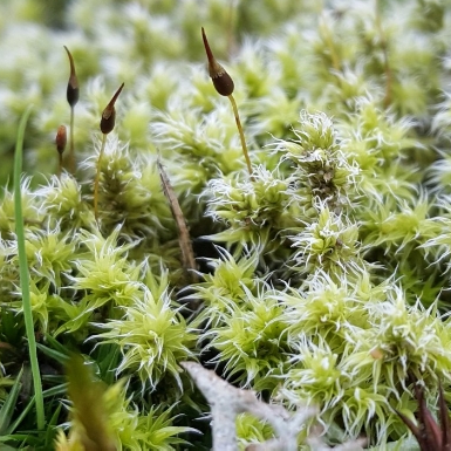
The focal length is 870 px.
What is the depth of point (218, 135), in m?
0.045
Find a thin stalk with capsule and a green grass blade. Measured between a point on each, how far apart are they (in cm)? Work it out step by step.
Thin stalk with capsule: pixel (72, 102), depth ≈ 4.3 cm
Green grass blade: pixel (26, 275), depth ≈ 3.8 cm
Offset across the image ≈ 0.8 cm
Depth offset = 4.3 − 3.8 = 0.5 cm
Straight-line distance = √(offset across the image² + depth offset²) = √(0.8² + 0.5²) = 0.9 cm
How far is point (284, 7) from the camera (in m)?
0.061
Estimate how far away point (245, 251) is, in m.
0.042
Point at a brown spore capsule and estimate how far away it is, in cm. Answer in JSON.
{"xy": [217, 70], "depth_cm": 4.1}
